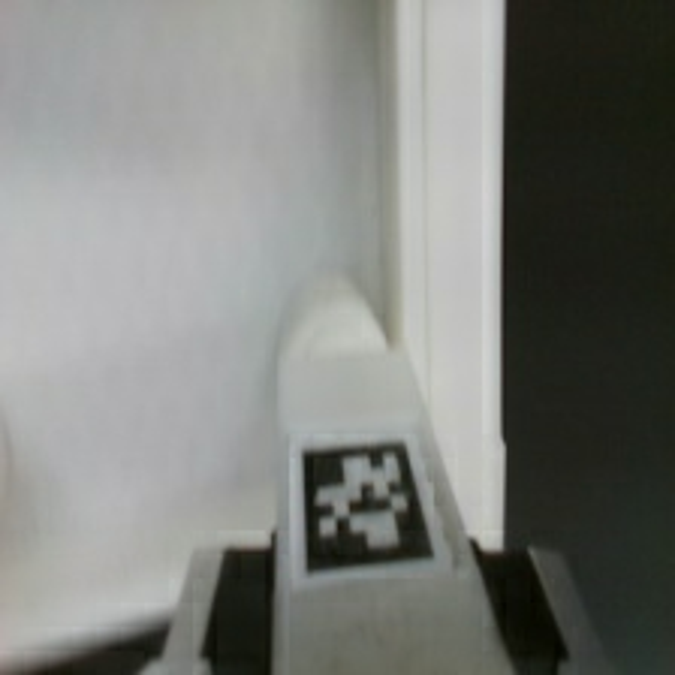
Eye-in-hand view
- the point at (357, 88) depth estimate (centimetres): 14.3
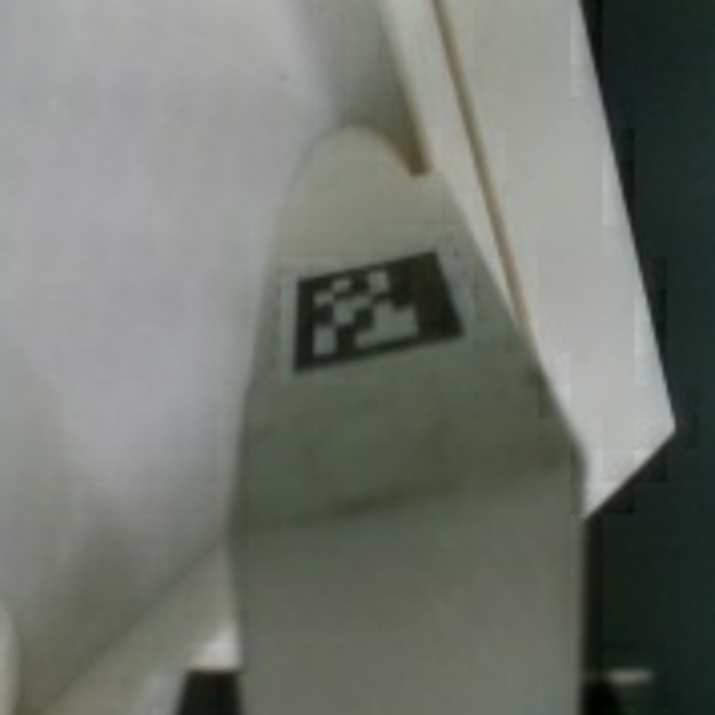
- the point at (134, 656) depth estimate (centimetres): 15.3
